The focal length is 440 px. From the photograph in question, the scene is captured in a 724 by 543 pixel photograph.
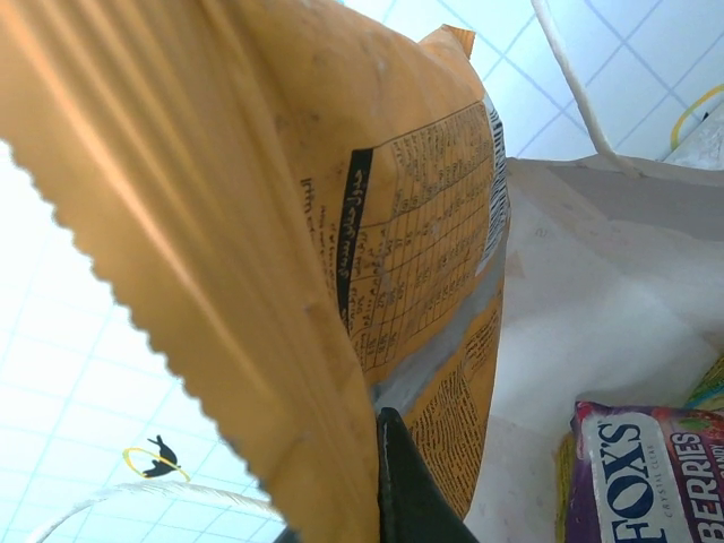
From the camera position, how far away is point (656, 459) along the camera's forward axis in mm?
203

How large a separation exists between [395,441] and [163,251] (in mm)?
51

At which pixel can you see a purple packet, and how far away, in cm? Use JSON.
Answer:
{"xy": [645, 475], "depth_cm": 19.9}

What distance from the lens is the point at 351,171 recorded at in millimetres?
86

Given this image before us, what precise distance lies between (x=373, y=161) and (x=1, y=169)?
0.41 meters

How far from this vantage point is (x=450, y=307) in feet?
0.46

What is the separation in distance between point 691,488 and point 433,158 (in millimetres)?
188

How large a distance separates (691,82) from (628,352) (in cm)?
30.0

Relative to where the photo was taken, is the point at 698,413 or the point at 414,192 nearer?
the point at 414,192

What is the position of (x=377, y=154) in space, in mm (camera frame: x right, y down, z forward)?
(2, -24, 91)

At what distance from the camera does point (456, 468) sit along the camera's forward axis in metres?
0.14

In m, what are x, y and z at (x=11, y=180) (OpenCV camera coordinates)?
(-0.297, -0.077, 0.367)

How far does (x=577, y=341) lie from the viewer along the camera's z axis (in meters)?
0.25

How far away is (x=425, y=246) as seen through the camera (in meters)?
0.11

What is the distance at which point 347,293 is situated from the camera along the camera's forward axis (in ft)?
0.30

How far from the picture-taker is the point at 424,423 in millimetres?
130

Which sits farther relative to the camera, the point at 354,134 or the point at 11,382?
the point at 11,382

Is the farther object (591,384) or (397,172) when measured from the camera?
(591,384)
